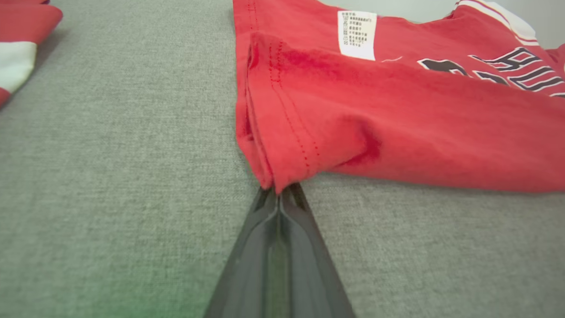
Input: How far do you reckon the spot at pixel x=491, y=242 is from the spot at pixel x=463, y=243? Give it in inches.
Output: 0.5in
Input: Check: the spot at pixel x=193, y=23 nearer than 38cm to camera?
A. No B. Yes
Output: B
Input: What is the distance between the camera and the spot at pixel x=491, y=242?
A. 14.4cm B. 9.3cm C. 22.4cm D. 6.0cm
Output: B
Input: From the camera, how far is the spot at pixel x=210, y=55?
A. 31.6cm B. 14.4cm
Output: B
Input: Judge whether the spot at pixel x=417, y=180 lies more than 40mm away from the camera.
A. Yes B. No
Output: A
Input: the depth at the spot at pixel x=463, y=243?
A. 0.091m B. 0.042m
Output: A
